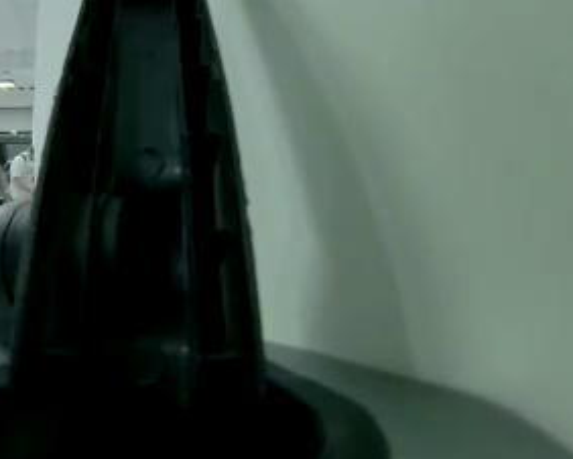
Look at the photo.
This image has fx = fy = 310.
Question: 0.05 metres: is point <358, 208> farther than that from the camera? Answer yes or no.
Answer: Yes

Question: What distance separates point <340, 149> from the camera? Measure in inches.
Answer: 4.8 inches

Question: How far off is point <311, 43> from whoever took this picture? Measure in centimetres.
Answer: 12.2 centimetres

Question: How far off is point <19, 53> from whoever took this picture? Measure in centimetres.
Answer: 267.2 centimetres

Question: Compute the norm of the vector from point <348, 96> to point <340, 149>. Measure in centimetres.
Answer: 2.0 centimetres

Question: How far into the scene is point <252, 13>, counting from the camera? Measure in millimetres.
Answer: 152 millimetres

